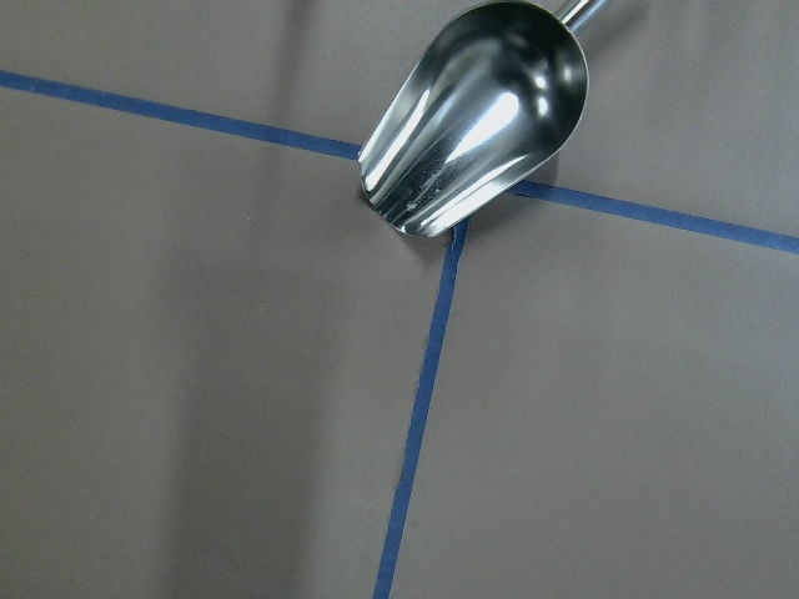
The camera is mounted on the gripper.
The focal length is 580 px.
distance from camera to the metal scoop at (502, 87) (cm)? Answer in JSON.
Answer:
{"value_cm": 35}
